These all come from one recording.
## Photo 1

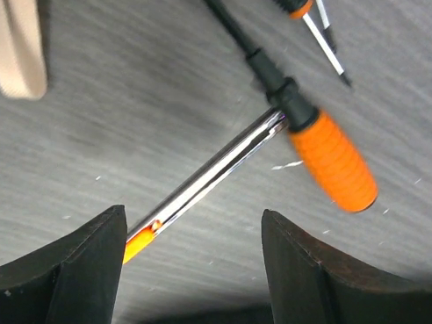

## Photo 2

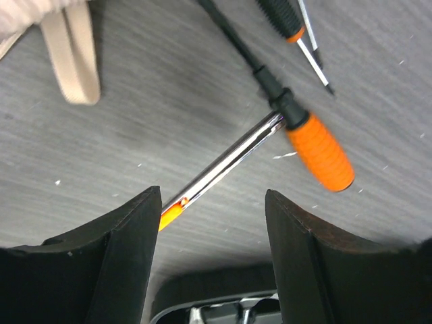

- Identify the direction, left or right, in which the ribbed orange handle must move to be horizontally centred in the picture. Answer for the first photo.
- left
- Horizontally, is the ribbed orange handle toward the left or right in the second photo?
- right
